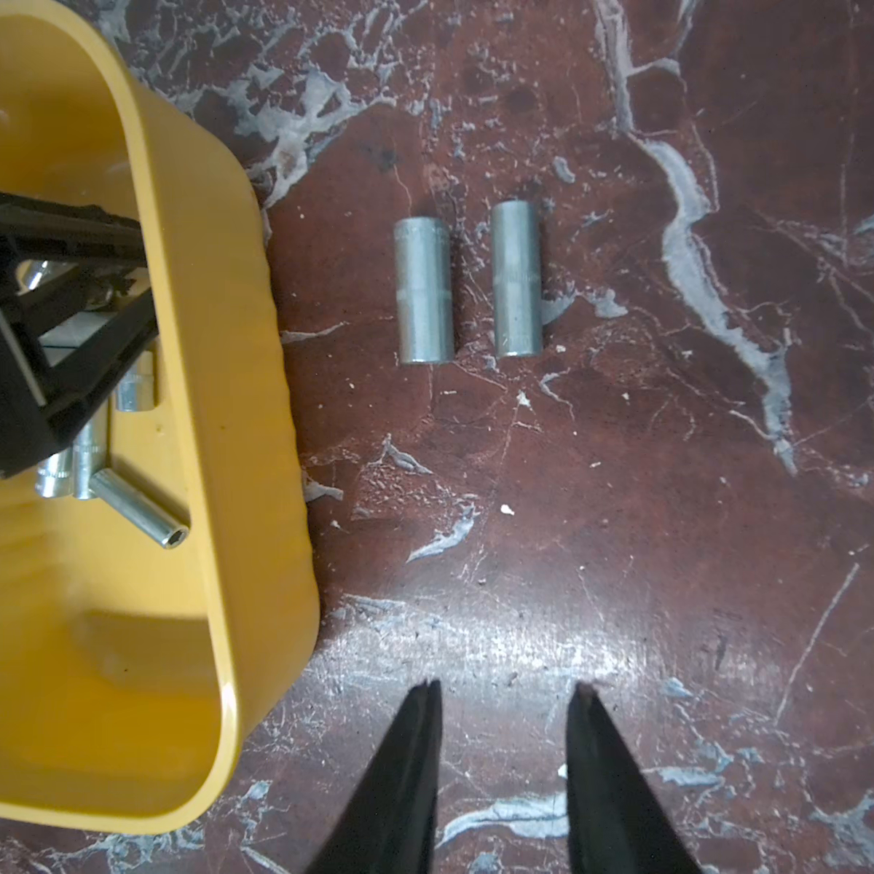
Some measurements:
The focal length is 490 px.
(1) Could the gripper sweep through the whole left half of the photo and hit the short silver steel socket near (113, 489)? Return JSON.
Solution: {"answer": "yes"}
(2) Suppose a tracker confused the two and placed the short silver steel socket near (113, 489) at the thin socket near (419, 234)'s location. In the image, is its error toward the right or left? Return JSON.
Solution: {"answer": "right"}
